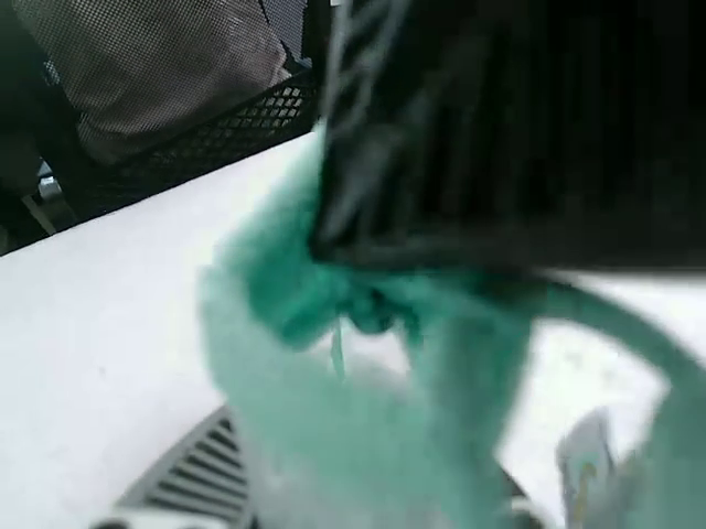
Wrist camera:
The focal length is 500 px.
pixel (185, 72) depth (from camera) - 849 mm
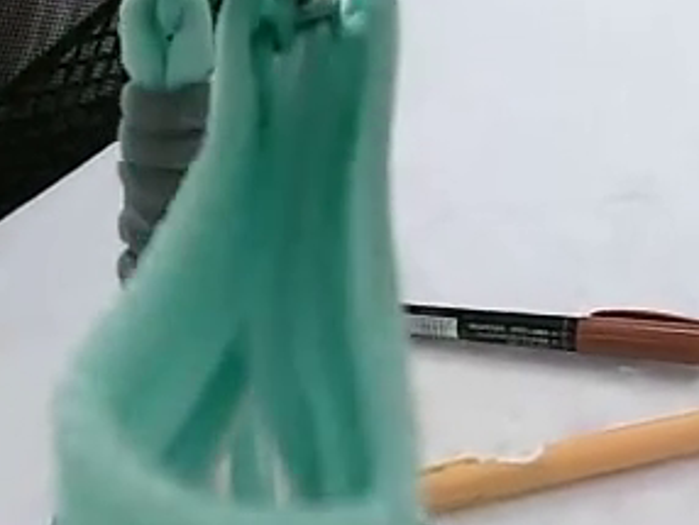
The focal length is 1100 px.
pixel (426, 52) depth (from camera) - 525 mm
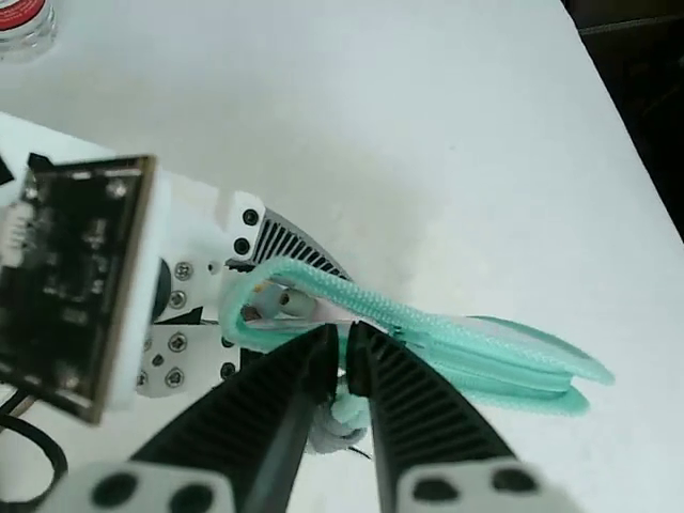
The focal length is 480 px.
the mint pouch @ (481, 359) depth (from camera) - 148 mm
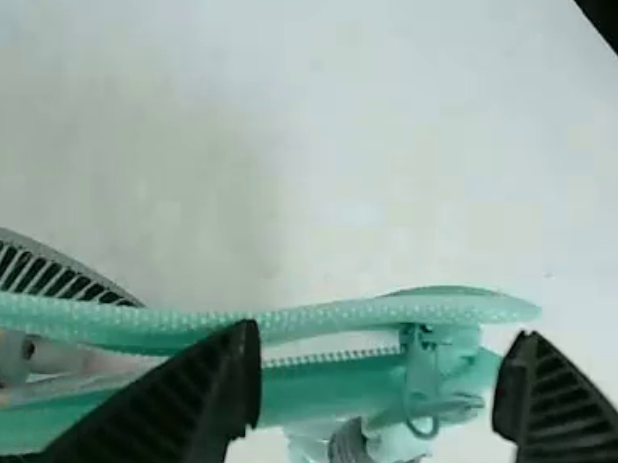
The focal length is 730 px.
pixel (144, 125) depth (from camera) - 368 mm
